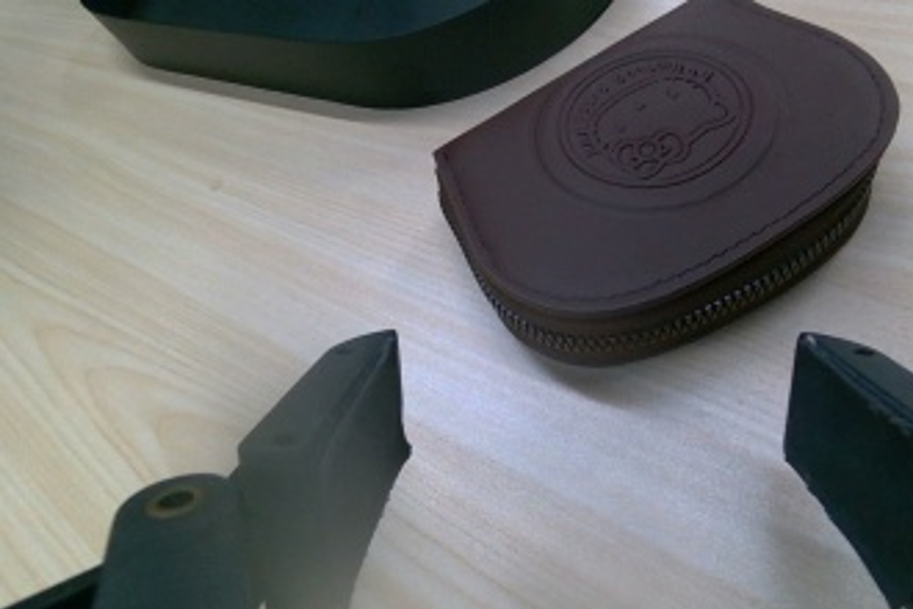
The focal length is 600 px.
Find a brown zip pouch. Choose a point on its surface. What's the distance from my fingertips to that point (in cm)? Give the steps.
Where the fingertips would meet: pixel (588, 378), depth: about 11.2 cm
Brown zip pouch: pixel (654, 192), depth: about 13.8 cm
Forward = object depth - fingertip depth = 13.8 - 11.2 = 2.6 cm
Right of the fingertips: about 1.7 cm
Down from the fingertips: about -4.1 cm
Straight-line distance = sqrt(forward^2 + right^2 + down^2) = sqrt(2.6^2 + 1.7^2 + (-4.1)^2) = 5.1 cm
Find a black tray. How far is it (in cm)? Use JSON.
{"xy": [385, 53], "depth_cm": 20.2}
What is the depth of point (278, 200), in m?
0.217
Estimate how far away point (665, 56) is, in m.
0.159
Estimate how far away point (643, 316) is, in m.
0.130
